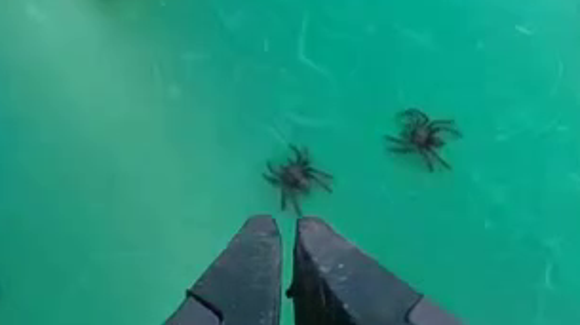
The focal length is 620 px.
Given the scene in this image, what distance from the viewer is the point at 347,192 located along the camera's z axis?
0.307 metres

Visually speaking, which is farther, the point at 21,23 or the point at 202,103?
the point at 21,23

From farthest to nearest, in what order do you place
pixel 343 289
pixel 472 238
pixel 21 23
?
pixel 21 23, pixel 472 238, pixel 343 289

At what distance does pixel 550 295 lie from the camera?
0.286 metres

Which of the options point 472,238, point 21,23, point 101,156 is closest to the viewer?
point 472,238

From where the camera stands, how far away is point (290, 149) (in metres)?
0.316

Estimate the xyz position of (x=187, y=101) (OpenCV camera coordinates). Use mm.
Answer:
(-55, -33, 328)

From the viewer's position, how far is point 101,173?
32.1 cm

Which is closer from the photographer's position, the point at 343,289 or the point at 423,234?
the point at 343,289

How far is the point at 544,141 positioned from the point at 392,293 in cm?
25.4

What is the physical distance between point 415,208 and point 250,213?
0.080m

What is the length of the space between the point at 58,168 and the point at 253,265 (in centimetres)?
26.7

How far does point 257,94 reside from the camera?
326mm

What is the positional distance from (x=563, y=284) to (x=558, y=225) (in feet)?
0.087

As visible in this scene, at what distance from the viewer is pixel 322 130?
31.7cm

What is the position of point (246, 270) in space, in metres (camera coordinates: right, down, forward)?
(-0.006, 0.014, 0.083)

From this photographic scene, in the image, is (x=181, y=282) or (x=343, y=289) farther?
(x=181, y=282)

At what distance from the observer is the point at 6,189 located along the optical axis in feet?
1.060

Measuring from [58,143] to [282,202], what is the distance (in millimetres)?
127

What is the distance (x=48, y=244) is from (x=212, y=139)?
10.0cm

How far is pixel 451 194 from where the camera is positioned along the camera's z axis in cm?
30.2

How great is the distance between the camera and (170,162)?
31.9 cm

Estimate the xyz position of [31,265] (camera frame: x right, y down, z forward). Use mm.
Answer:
(-133, 53, 310)
